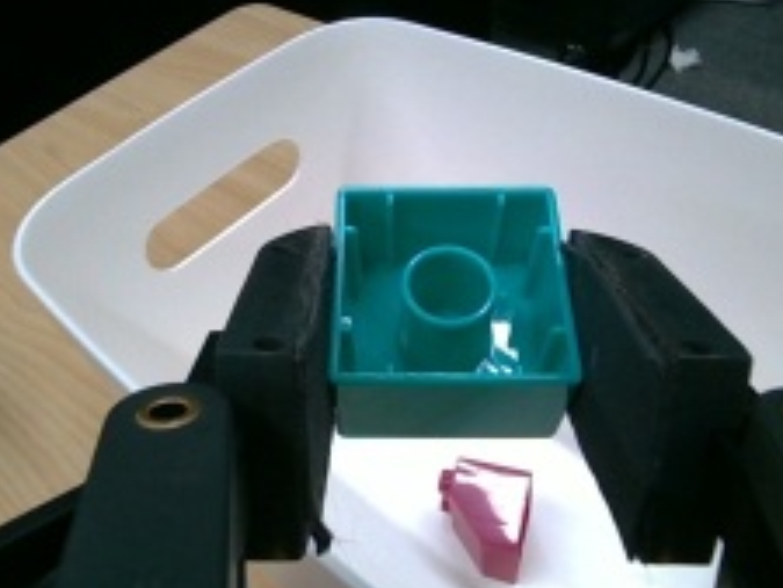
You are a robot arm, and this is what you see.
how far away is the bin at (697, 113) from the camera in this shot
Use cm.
Estimated at 24.5 centimetres.
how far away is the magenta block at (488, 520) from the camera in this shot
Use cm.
Estimated at 27.6 centimetres.
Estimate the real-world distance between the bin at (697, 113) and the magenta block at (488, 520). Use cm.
It comes to 15.9 centimetres.
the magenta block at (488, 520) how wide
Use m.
Roughly 0.031 metres.
